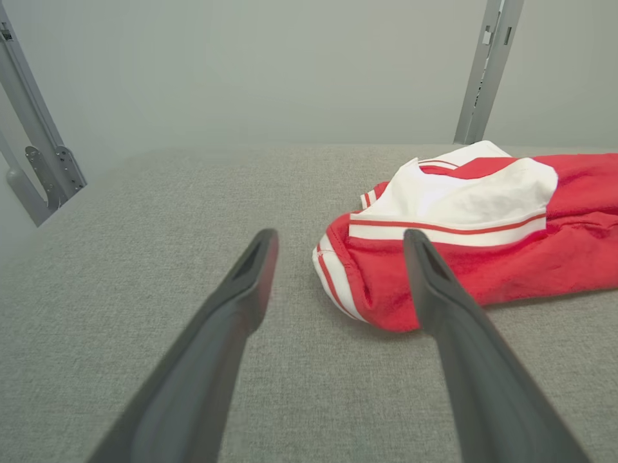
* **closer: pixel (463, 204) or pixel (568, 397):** pixel (568, 397)
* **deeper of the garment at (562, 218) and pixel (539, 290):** garment at (562, 218)
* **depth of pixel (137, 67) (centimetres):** 67.0
